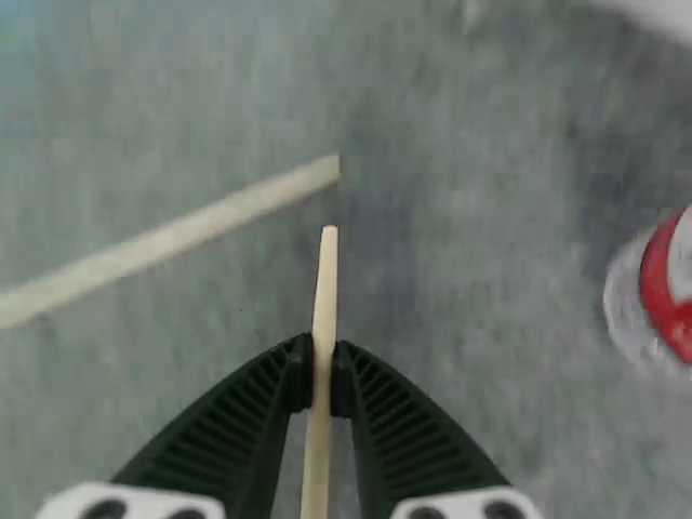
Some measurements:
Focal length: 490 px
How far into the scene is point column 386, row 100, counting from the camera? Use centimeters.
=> Roughly 21 centimeters from the viewpoint.
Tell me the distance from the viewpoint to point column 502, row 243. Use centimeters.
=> It's 19 centimeters away.
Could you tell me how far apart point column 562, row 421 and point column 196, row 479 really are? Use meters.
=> Straight line: 0.13 meters.
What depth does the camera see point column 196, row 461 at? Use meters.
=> Its depth is about 0.08 meters.
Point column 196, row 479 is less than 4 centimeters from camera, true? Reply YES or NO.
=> NO.
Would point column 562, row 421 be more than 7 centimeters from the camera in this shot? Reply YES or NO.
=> YES.
